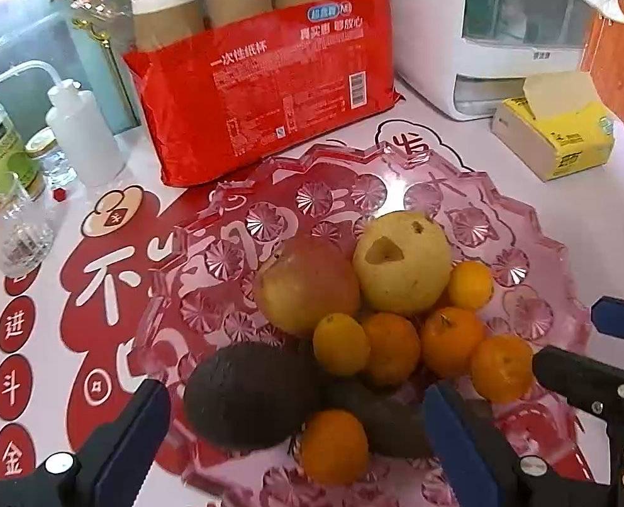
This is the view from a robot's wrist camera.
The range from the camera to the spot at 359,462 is 6.6 inches.
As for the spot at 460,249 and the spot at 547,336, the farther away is the spot at 460,249.
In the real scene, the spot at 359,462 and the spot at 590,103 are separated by 17.9 inches, point to point.
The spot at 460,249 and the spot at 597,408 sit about 7.3 inches from each other.
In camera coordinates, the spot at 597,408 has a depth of 3.9 inches.
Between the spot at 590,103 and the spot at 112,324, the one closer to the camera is the spot at 112,324.
